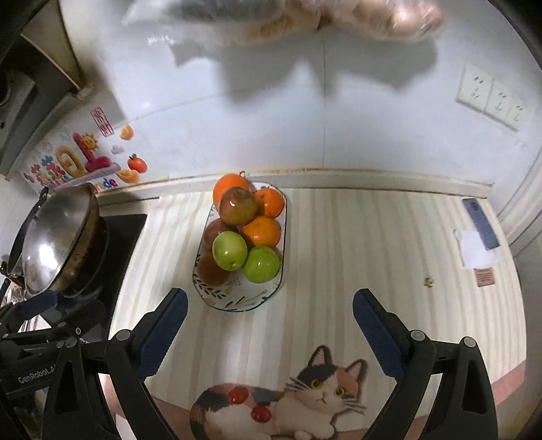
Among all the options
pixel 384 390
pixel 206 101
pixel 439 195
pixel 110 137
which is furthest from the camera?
pixel 439 195

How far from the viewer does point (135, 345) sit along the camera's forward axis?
0.057 m

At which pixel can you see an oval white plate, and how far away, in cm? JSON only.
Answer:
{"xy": [236, 301], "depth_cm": 32.8}

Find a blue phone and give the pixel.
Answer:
(480, 223)

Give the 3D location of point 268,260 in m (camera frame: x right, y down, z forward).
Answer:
(-0.004, 0.061, 0.319)

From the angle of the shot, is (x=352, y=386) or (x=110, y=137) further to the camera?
(x=110, y=137)

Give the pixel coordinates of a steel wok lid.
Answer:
(54, 238)

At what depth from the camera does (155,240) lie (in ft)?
1.453

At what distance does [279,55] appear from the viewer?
0.843ft

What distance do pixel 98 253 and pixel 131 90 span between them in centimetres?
35.4

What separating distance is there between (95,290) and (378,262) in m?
0.635

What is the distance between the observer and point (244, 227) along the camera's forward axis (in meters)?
0.363

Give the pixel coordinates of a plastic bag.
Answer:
(305, 14)

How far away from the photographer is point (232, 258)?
30.1 centimetres

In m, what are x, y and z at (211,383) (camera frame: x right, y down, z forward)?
(-0.095, 0.260, 0.257)

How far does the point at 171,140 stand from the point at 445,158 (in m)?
0.616

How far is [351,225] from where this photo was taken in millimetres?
405

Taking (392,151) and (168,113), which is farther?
(392,151)

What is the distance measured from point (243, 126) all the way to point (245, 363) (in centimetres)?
41.3

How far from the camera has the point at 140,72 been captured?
10.32 inches

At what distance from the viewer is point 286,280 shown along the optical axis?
355 mm
